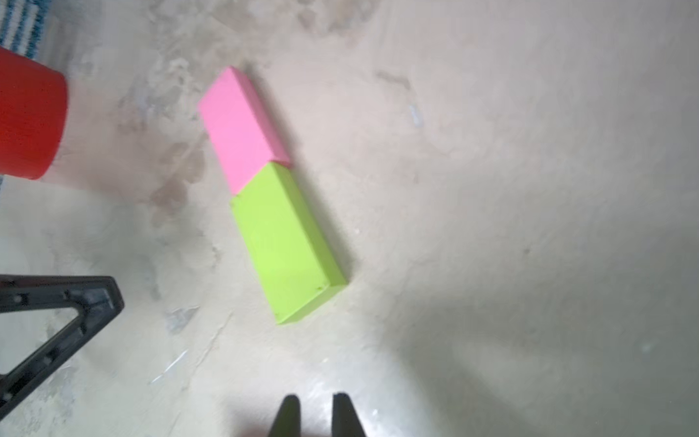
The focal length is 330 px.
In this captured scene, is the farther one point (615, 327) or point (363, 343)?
point (363, 343)

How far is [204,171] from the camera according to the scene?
186 millimetres

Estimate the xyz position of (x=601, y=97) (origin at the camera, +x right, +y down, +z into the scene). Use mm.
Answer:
(75, -34, 109)

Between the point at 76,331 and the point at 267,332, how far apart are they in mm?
82

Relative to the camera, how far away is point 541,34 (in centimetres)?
11.9

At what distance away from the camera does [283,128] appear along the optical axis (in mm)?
163

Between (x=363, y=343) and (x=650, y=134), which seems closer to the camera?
(x=650, y=134)

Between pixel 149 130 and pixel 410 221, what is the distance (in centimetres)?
19.4

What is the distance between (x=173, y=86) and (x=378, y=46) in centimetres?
14.6

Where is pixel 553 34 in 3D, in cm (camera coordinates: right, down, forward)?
(6.6, -5.6, 11.8)

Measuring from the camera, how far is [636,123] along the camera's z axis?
105 millimetres

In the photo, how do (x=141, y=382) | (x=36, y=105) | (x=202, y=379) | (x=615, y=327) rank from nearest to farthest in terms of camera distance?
(x=615, y=327)
(x=202, y=379)
(x=141, y=382)
(x=36, y=105)

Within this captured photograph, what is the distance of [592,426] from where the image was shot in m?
0.098

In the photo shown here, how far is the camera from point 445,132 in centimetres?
12.8

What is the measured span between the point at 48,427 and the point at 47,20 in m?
0.394

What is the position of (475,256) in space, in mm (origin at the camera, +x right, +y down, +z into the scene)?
(42, 12, 117)

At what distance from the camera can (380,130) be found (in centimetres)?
14.0

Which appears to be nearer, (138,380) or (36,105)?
(138,380)

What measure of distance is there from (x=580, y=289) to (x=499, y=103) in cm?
6.1

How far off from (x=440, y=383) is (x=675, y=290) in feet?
0.221

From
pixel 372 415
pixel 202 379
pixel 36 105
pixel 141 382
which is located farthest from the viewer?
pixel 36 105

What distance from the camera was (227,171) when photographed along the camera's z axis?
0.156 m

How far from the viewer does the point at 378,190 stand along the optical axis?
13.6 cm
